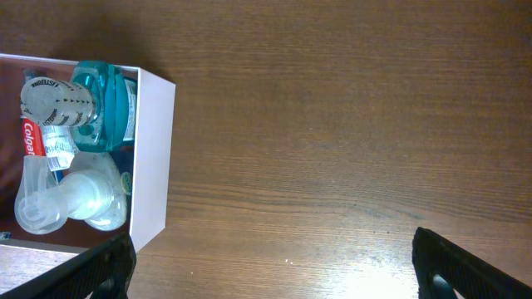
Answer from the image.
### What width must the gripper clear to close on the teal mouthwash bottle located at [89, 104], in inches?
roughly 3.5 in

